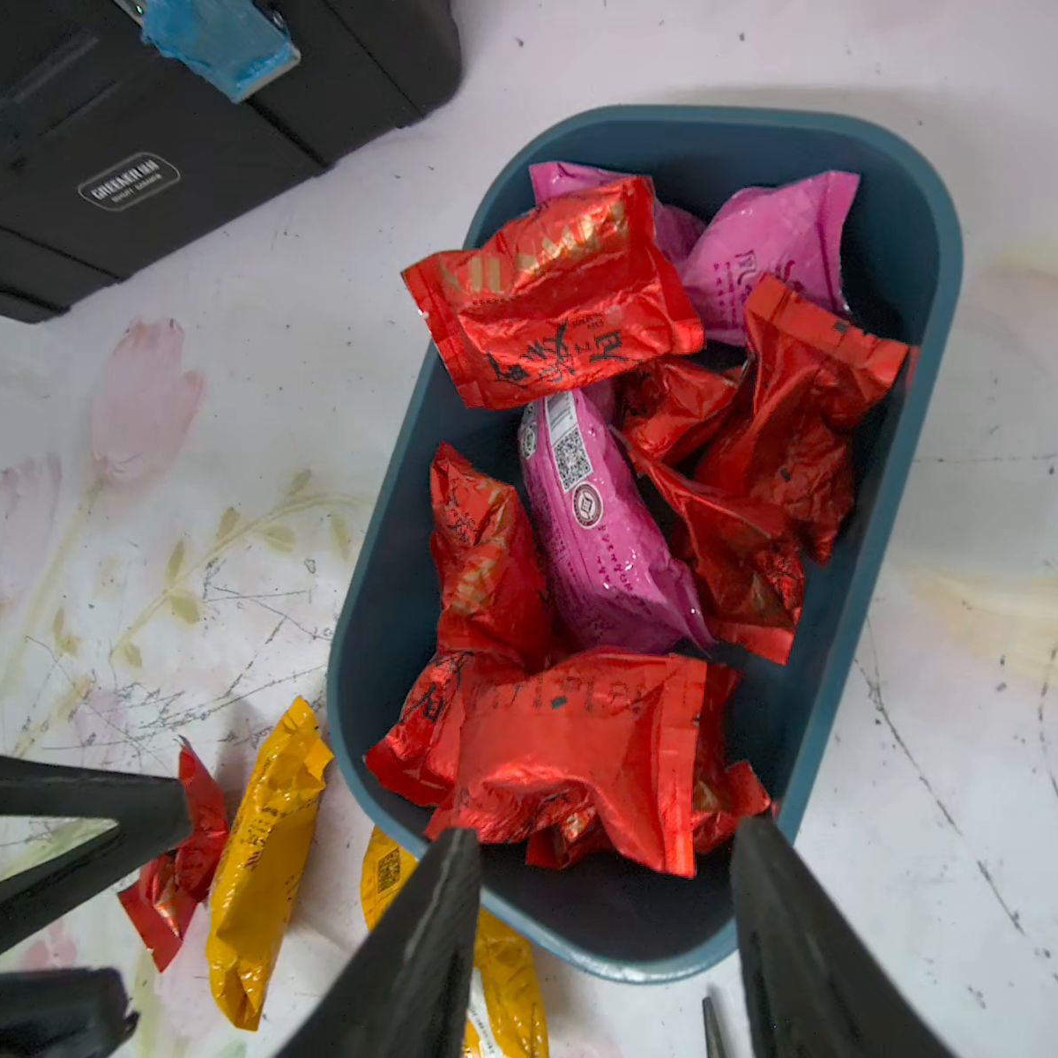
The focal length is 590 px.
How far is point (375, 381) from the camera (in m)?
0.320
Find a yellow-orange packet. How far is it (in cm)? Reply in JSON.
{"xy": [270, 839], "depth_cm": 24.1}
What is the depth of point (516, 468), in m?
0.255
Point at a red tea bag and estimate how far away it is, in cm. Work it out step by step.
Position in the image: (582, 736)
Edges: (461, 733), (693, 768)
Size in pixels = sqrt((693 - 461)^2 + (768 - 733)^2) = 235 px
Real size ≈ 7.0 cm
Distance from the camera = focal length * real size / size in pixels = 590 * 7.0 / 235 = 17.6 cm
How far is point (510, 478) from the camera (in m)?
0.254
